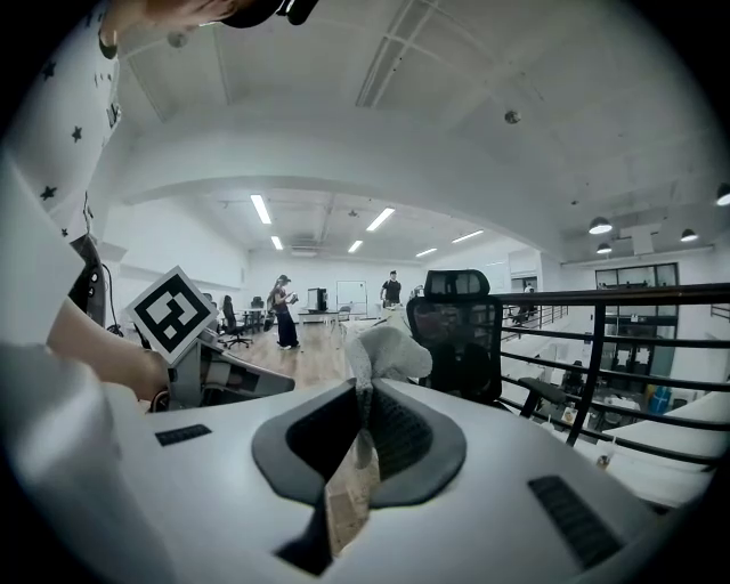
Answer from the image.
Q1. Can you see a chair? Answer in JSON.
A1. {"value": true}

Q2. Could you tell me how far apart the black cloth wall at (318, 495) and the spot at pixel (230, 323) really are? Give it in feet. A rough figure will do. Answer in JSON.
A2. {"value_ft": null}

